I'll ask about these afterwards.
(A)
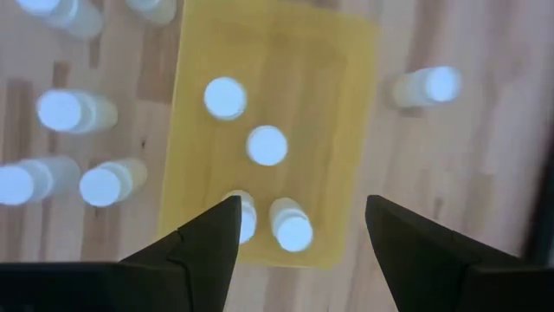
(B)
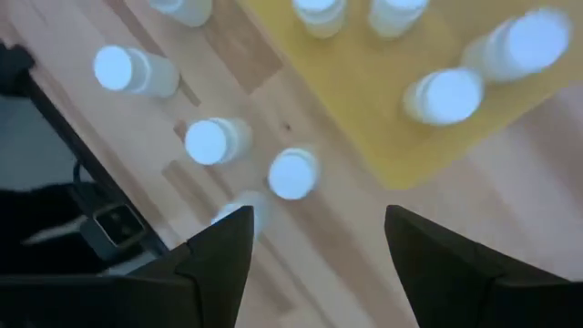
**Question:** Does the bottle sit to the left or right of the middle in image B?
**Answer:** left

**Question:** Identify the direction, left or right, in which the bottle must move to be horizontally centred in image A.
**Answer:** right

